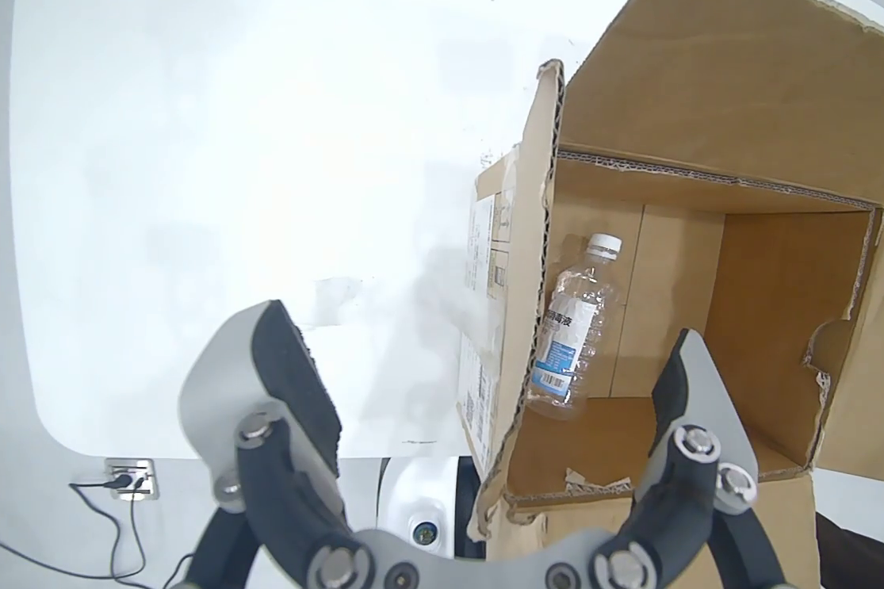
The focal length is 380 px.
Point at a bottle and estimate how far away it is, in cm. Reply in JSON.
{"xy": [583, 294], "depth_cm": 34.9}
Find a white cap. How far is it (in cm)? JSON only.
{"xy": [604, 245], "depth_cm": 35.3}
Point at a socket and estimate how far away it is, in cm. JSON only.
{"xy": [139, 468], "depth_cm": 92.9}
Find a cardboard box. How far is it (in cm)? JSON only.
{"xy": [741, 128], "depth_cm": 18.1}
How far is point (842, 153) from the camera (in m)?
0.20
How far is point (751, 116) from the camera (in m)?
0.17
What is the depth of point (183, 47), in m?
0.29
